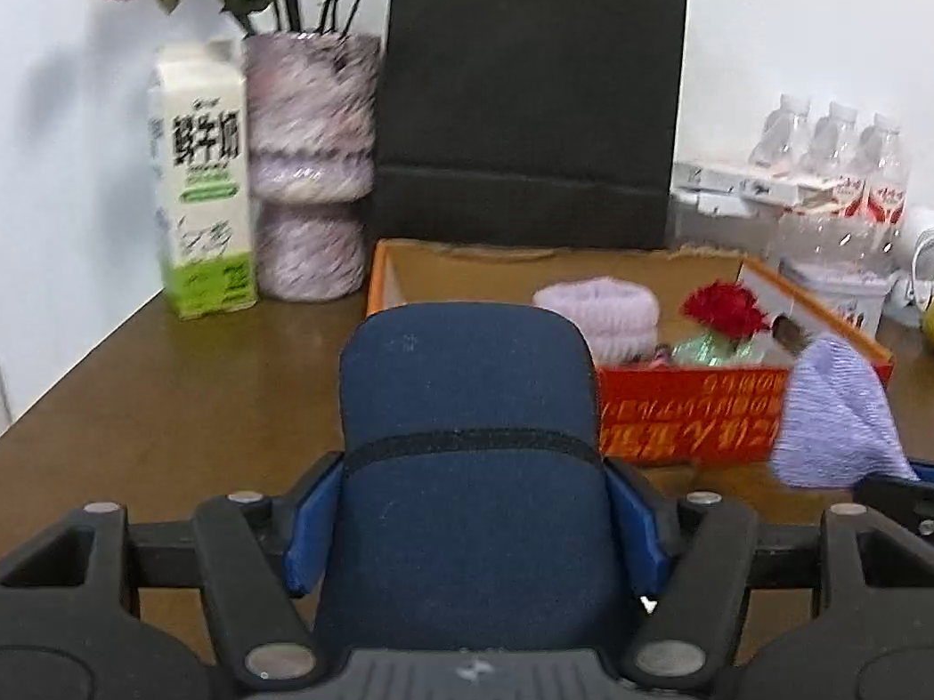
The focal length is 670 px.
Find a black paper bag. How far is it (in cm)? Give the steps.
Pixel: (527, 99)
Endpoints: (380, 85), (677, 108)
Apparent size = √((677 − 380)² + (108 − 85)²) = 298 px
Physical size ≈ 24.8 cm
Depth = focal length × physical size ÷ apparent size = 670 × 24.8 ÷ 298 = 55.8 cm
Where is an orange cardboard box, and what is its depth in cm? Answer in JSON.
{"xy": [656, 412], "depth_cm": 34.8}
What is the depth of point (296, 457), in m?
0.361
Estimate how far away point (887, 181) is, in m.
0.611
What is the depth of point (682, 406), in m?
0.348
